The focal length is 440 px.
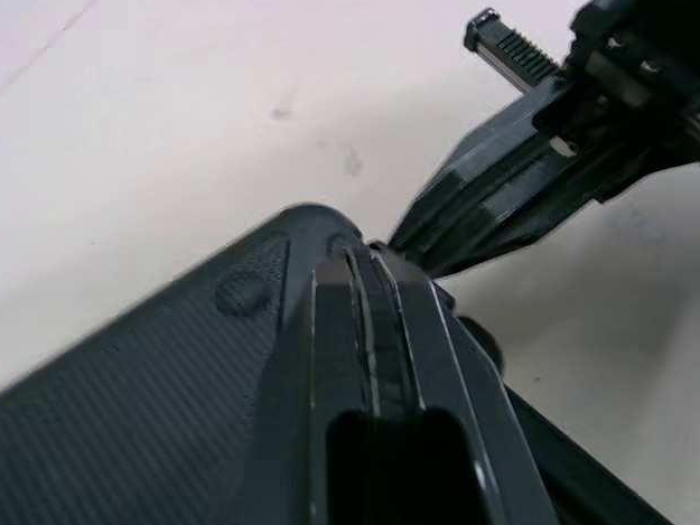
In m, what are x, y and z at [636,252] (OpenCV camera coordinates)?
(0.108, -0.004, 0.163)

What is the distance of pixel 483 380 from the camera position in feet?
0.198

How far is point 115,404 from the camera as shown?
3.69 inches

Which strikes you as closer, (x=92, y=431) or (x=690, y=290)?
(x=92, y=431)

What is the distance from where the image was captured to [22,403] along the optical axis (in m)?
0.097

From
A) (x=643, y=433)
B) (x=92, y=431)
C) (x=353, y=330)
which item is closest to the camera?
(x=353, y=330)

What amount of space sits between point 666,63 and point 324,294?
102 millimetres

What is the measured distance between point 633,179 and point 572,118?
2.6 centimetres

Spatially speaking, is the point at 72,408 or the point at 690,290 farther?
the point at 690,290

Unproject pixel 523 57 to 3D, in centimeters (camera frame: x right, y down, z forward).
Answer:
(5.7, -6.8, 14.3)

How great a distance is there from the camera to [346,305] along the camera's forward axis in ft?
0.221

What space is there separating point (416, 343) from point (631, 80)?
0.093 m

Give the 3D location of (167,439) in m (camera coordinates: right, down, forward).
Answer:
(-0.037, 0.036, 0.089)

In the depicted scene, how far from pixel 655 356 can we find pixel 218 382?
0.135 metres

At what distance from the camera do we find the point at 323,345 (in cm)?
6.1

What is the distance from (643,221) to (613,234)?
0.016 metres

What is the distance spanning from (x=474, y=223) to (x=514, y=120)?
2.9cm

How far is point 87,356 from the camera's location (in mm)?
101

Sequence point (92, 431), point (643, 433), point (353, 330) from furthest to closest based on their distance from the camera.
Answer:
point (643, 433) → point (92, 431) → point (353, 330)

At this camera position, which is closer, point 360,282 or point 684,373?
point 360,282

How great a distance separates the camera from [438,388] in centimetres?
5.8

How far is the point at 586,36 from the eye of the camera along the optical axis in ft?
0.357

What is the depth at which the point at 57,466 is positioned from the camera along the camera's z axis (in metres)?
0.089
